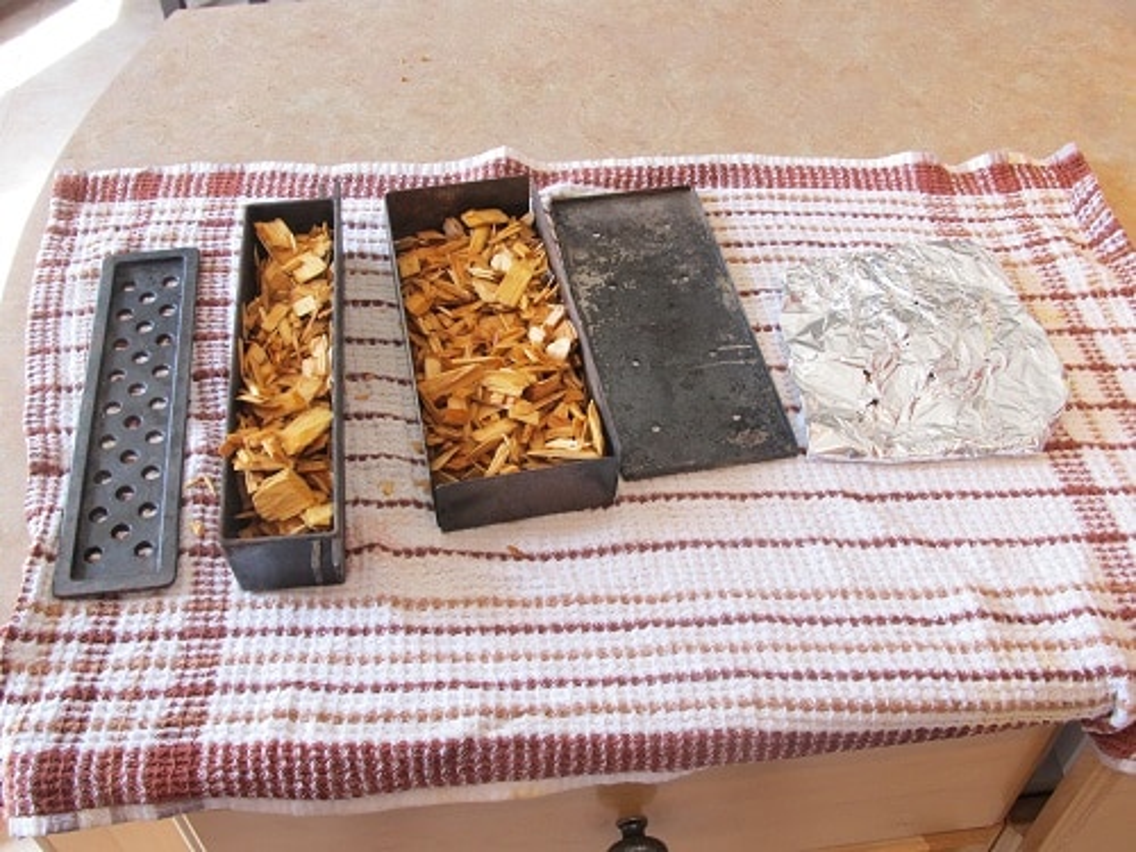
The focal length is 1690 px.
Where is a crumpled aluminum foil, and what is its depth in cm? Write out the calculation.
Position in the image: (919, 357)
Edges: (782, 321), (1066, 396)
Size in pixels = √((1066 - 782)² + (396 - 321)²) = 294 px
Real size ≈ 16.2 cm
Distance = focal length · real size / size in pixels = 1690 · 16.2 / 294 = 93.1 cm
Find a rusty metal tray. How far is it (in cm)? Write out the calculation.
Position in the image: (130, 430)
Edges: (103, 594), (153, 253)
Size in pixels = √((153 - 103)² + (594 - 253)²) = 345 px
Real size ≈ 17.9 cm
Distance = focal length · real size / size in pixels = 1690 · 17.9 / 345 = 87.7 cm
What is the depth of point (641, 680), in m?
0.808
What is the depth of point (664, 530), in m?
0.866
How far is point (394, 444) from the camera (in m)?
0.898
